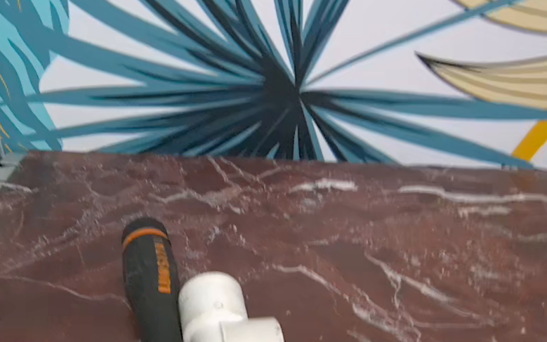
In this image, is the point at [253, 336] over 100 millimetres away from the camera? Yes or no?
yes
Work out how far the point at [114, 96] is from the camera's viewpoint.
roughly 449 millimetres
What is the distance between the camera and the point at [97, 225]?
roughly 348 millimetres
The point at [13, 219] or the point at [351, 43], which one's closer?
the point at [13, 219]
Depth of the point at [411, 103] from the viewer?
roughly 466 millimetres
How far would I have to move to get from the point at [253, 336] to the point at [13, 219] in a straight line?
roughly 230 millimetres
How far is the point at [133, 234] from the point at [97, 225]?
roughly 75 millimetres
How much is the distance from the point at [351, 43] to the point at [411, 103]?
roughly 74 millimetres
